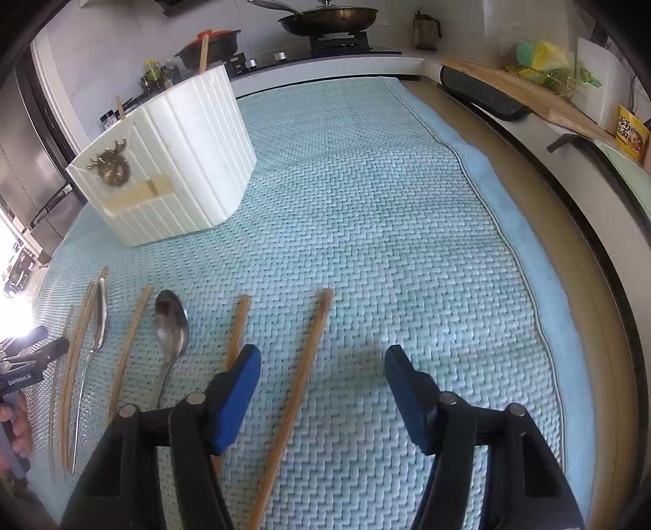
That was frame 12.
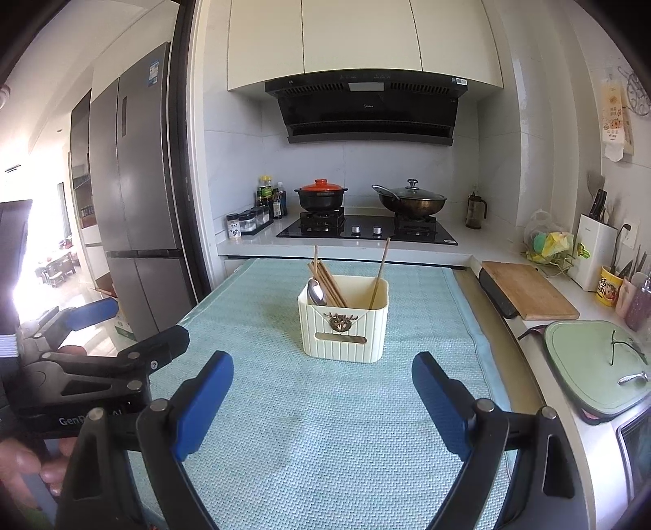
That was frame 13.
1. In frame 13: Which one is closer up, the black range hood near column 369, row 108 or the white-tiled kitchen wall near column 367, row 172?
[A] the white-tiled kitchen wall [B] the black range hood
B
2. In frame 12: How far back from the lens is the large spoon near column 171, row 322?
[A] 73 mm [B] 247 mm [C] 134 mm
C
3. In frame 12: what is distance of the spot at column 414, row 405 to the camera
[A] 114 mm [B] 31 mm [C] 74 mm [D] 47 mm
C
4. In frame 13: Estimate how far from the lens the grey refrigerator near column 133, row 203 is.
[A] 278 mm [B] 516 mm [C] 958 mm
C
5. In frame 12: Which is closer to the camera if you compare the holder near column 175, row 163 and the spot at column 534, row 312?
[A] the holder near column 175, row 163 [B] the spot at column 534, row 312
B
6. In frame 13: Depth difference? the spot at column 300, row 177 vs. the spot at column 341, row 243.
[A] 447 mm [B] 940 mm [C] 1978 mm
A
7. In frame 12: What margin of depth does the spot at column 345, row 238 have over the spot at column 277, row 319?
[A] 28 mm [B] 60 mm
A
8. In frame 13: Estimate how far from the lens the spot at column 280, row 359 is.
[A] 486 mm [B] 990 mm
A
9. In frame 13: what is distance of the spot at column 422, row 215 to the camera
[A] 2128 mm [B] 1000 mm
B
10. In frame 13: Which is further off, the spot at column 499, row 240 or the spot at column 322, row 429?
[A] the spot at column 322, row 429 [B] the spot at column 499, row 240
B
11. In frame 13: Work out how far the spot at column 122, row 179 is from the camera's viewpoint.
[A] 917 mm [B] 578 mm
A
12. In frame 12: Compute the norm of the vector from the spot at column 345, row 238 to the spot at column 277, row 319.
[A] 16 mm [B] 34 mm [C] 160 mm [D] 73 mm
D
